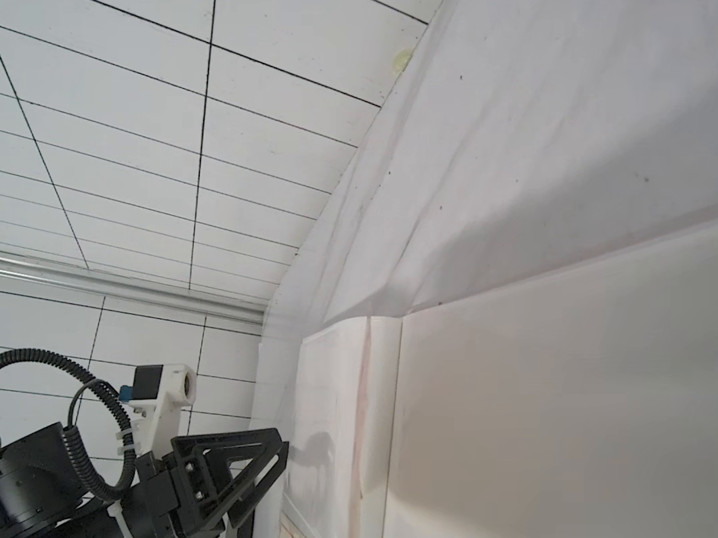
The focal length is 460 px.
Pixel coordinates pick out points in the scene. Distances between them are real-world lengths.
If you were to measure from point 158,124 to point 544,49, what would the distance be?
0.372 metres

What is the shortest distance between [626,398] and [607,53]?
9.8 cm

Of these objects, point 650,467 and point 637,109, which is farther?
point 637,109

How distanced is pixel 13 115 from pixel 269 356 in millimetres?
405

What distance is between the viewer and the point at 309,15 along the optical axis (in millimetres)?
334

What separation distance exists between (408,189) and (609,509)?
207mm

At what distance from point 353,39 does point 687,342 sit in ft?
1.011

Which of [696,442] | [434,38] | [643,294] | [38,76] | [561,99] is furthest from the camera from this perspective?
[38,76]

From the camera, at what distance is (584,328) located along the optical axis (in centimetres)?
12.8

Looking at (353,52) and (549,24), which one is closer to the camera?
(549,24)

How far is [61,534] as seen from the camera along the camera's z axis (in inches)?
12.57

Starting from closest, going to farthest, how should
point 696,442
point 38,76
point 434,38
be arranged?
1. point 696,442
2. point 434,38
3. point 38,76

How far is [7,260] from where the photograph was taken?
2.364 feet

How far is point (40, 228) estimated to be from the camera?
2.105 ft

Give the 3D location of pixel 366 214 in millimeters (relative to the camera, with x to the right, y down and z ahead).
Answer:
(5, -38, 361)

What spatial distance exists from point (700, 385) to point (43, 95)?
0.512 metres

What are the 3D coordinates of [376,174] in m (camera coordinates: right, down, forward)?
(0.012, -0.065, 0.356)

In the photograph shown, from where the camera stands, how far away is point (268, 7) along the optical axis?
332 millimetres

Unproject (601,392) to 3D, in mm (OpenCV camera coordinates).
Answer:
(64, 31, 119)

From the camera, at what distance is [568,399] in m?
0.127

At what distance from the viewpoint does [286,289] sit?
0.644 metres

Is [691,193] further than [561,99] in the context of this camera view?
No

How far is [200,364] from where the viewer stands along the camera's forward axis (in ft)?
2.576
